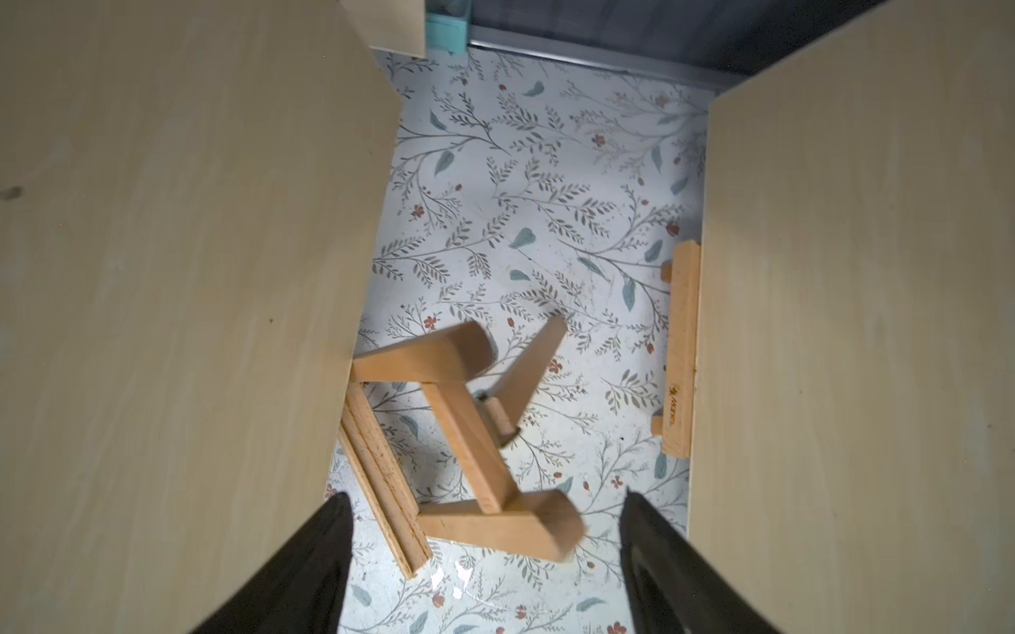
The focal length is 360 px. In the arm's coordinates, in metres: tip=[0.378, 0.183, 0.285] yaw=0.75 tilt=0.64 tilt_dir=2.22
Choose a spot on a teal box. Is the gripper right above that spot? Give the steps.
Teal box: at (449, 20)
Spot straight below the gripper: (473, 412)
Error right in the image ≈ -0.033 m
Error up in the image ≈ 0.383 m
Image right, in the arm's axes = (cos(yaw), sin(yaw)) = (cos(0.75), sin(0.75)) = (0.732, 0.682)
Image up, in the arm's axes = (-sin(yaw), cos(yaw)) = (-0.682, 0.732)
Move = error right · image right + error up · image up = -0.033 · (0.732, 0.682) + 0.383 · (-0.682, 0.732) = (-0.285, 0.258) m
Target = tip + move = (0.378, 0.183) + (-0.285, 0.258) = (0.093, 0.441) m
Distance to move = √((-0.285)² + 0.258²) = 0.384 m
Lined up (within 0.02 m)? 0.384 ≥ 0.02, so no
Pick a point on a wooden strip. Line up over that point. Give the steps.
Wooden strip: at (682, 346)
Spot straight below the gripper: (473, 412)
Error right in the image ≈ 0.202 m
Error up in the image ≈ 0.063 m
Image right, in the arm's axes = (cos(yaw), sin(yaw)) = (cos(0.75), sin(0.75)) = (0.732, 0.682)
Image up, in the arm's axes = (-sin(yaw), cos(yaw)) = (-0.682, 0.732)
Move = error right · image right + error up · image up = 0.202 · (0.732, 0.682) + 0.063 · (-0.682, 0.732) = (0.105, 0.184) m
Target = tip + move = (0.378, 0.183) + (0.105, 0.184) = (0.483, 0.367) m
Distance to move = √(0.105² + 0.184²) = 0.212 m
Lined up before moving (within 0.02 m)? 0.212 ≥ 0.02, so no
